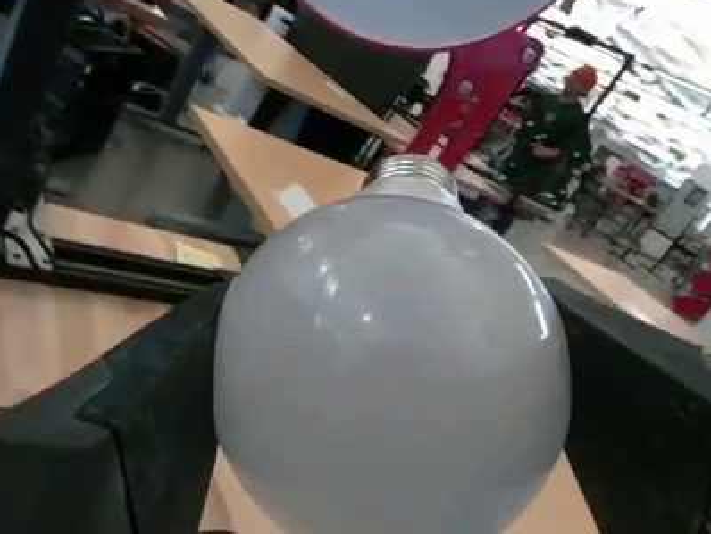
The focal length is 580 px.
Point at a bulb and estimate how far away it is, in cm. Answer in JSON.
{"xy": [392, 358], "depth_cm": 7.9}
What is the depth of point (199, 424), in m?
0.084
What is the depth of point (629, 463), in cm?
7.4
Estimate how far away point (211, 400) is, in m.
0.088
